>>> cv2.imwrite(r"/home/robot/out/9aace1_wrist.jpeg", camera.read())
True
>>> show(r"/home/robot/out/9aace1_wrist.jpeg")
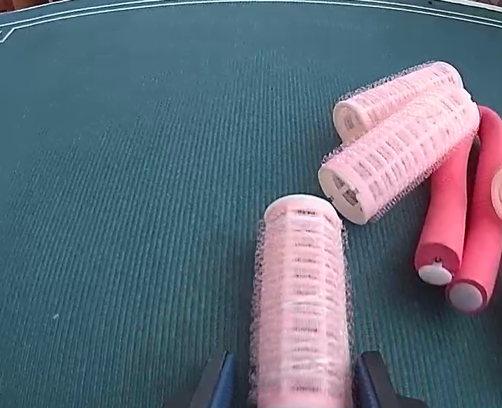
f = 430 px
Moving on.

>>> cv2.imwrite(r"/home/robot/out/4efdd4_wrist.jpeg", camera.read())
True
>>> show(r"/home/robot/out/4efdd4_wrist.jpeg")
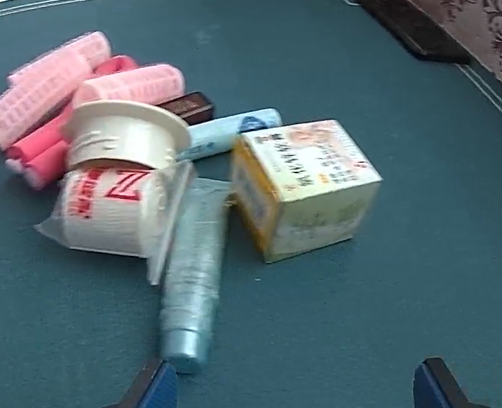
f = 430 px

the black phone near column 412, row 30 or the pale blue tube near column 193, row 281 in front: pale blue tube
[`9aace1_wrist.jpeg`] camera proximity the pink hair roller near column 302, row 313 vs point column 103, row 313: pink hair roller near column 302, row 313
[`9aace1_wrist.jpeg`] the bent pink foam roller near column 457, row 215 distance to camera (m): 0.141
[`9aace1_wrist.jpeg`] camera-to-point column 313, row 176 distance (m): 0.186
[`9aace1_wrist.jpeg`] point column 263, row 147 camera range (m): 0.199
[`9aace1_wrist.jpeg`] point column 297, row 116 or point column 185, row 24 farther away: point column 185, row 24
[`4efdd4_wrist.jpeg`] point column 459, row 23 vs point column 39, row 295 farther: point column 459, row 23
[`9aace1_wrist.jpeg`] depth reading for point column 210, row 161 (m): 0.192
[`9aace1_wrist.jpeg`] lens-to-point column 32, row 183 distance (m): 0.186
